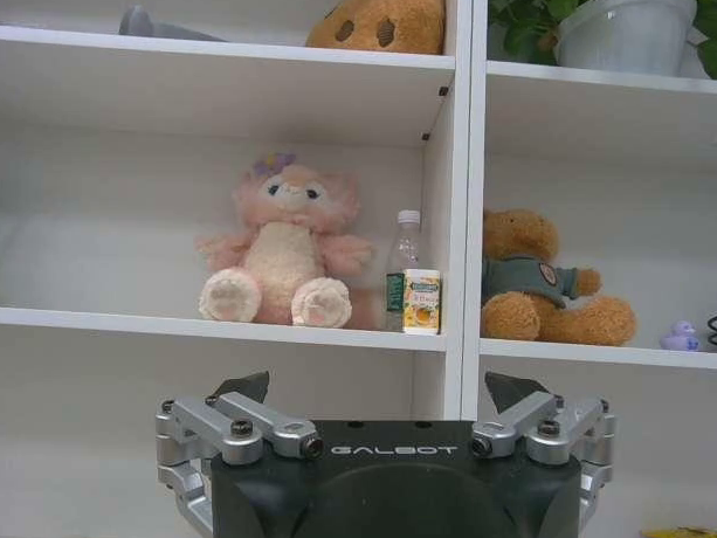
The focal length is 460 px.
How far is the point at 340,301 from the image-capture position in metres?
0.545

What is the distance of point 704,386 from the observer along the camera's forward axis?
760mm

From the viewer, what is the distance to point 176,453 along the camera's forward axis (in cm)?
15.7

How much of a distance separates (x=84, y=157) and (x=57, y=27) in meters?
0.252

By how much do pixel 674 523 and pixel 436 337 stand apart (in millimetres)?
573

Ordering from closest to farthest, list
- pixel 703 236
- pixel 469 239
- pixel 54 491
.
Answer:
1. pixel 469 239
2. pixel 54 491
3. pixel 703 236

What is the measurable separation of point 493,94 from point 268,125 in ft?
1.144

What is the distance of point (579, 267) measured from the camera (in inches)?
31.21

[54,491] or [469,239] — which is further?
[54,491]

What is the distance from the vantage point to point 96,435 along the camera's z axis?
2.334 feet

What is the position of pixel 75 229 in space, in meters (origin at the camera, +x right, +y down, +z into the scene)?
(-0.475, -0.066, 0.760)

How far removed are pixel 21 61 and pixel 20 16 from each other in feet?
1.077

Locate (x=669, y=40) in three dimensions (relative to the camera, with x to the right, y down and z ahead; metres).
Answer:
(0.411, -0.303, 0.605)

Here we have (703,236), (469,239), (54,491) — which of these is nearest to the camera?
(469,239)

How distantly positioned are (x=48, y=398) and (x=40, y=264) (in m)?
0.218

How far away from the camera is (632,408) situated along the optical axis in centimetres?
75.1

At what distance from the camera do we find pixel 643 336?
781mm

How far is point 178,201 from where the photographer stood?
77.3 centimetres

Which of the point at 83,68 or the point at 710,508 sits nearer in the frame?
the point at 83,68

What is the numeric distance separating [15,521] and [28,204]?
0.504 metres

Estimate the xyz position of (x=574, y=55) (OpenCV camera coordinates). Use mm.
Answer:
(310, -306, 654)

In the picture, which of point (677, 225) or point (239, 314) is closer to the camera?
point (239, 314)

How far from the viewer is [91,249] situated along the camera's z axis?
2.481 ft
